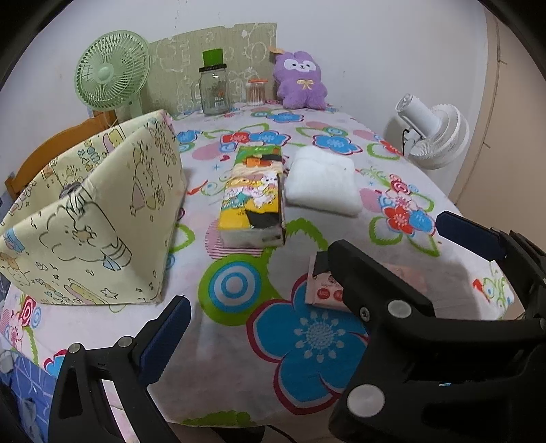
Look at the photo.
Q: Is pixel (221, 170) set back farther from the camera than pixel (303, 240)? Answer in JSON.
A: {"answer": true}
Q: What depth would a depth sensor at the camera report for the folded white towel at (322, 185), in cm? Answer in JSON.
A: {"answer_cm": 18.4}
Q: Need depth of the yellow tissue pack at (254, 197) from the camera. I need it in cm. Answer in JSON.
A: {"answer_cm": 16.9}
